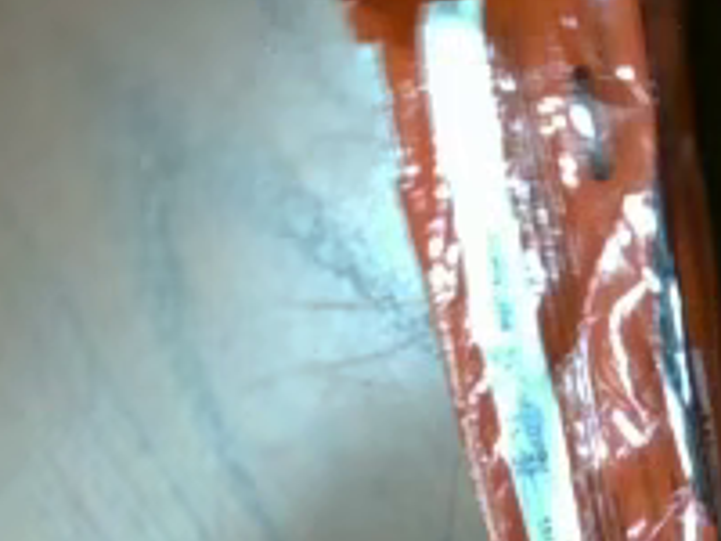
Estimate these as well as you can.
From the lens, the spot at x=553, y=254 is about fifteen centimetres away.
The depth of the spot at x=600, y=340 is fifteen centimetres.
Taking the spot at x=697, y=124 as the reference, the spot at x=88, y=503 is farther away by nine centimetres.
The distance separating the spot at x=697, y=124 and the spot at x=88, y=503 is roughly sixteen centimetres.
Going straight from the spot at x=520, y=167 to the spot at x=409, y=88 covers two centimetres.
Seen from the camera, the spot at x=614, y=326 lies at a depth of fifteen centimetres.
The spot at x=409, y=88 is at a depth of sixteen centimetres.
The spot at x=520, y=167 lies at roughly fifteen centimetres from the camera.
